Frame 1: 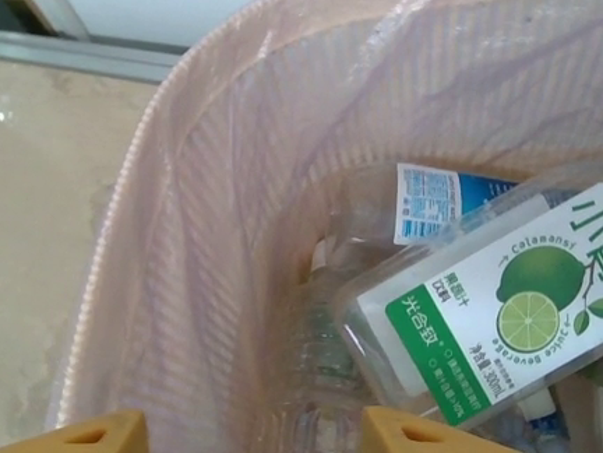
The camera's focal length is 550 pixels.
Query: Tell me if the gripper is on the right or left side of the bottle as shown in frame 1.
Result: left
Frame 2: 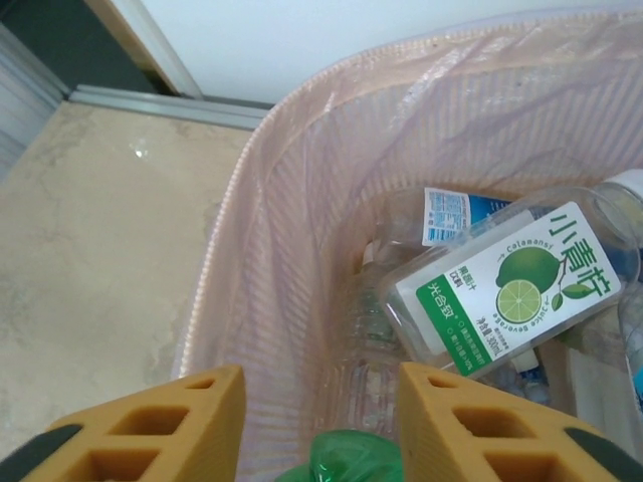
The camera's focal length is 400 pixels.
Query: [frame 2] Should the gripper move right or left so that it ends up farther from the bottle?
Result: left
